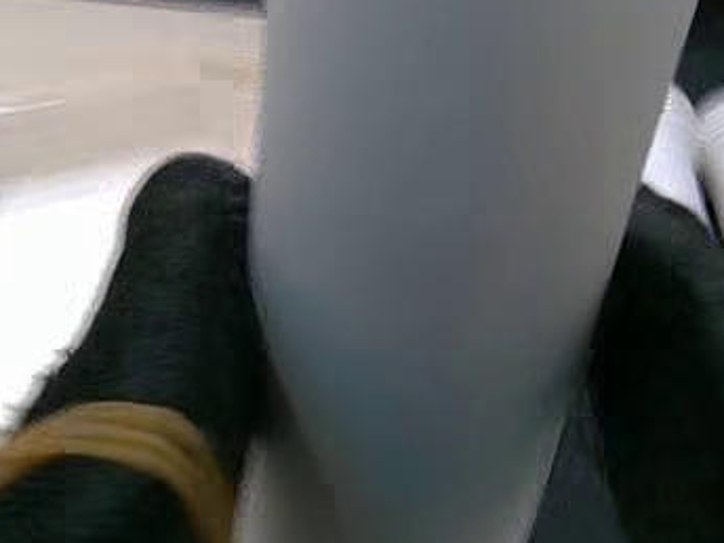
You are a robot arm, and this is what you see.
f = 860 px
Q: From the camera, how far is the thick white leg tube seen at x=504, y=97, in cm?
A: I'd say 5.8 cm.
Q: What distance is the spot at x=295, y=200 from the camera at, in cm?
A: 6.6 cm, roughly.
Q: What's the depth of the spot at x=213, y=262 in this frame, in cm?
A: I'd estimate 7.0 cm.
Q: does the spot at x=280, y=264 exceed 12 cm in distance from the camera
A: no
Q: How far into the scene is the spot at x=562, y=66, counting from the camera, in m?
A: Maybe 0.057 m.
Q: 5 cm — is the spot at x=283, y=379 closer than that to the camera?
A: no
